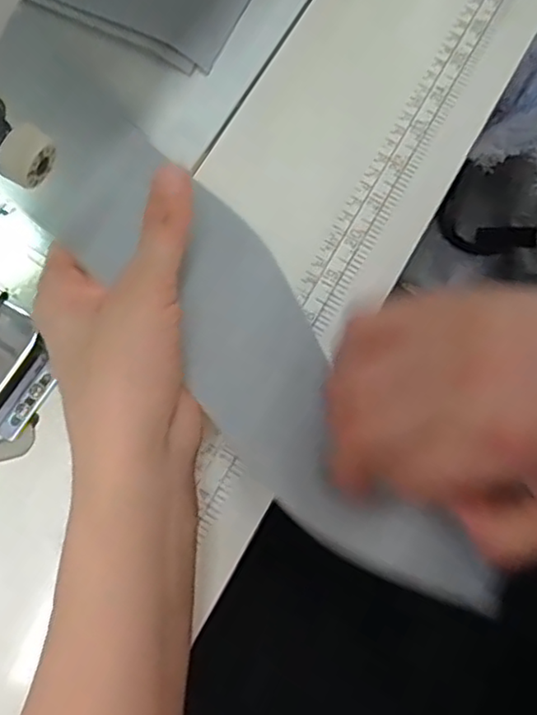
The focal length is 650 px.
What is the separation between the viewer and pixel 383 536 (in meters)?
0.28

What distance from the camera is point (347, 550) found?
0.28 metres

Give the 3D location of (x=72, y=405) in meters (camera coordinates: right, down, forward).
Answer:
(-0.075, 0.018, 0.238)

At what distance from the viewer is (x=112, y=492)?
0.756 feet

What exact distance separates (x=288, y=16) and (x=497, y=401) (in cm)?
26.2

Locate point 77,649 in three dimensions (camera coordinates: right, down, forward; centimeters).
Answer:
(-6.6, 9.9, 22.0)

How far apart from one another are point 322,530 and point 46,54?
27.8cm

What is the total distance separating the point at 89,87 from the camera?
33.6 cm

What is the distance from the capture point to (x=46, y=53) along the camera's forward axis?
0.33 meters

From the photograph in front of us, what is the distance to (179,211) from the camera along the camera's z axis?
260mm

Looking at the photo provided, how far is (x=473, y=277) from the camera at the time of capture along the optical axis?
41.65 inches

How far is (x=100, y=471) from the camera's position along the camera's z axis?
23.1 cm

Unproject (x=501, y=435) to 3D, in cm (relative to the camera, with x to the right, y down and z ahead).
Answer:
(7.6, 2.6, 23.9)

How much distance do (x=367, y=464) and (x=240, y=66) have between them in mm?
236

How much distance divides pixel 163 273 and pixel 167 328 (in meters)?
0.02

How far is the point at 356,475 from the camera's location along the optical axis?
0.27m
